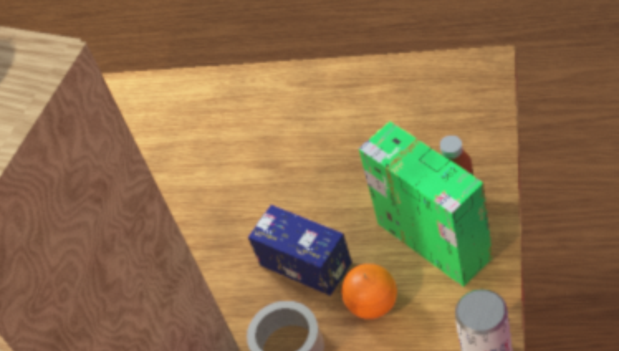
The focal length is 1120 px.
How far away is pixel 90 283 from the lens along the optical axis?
1187mm

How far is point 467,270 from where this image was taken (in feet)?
5.090

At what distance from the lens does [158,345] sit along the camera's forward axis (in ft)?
4.439

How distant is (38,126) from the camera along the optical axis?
1.054 meters

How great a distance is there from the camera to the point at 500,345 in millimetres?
1421

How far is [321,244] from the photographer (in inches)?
61.77

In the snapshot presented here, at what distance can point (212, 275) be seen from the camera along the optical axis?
1.667m
